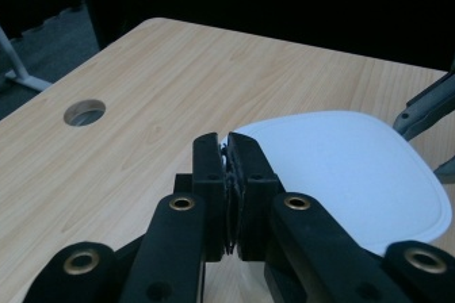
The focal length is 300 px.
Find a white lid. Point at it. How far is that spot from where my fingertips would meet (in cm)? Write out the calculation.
Where the fingertips would meet: at (228, 167), depth ≈ 11.2 cm
White lid: at (341, 158), depth ≈ 11.1 cm
Ahead = object depth − fingertip depth = 11.1 − 11.2 = -0.1 cm
Right of the fingertips ≈ 4.3 cm
Down from the fingertips ≈ -0.3 cm
Straight-line distance = √(ahead² + right² + down²) = √((-0.1)² + 4.3² + (-0.3)²) = 4.3 cm
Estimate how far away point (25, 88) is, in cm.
158.2
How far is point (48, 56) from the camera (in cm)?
179.4
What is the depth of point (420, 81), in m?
0.346
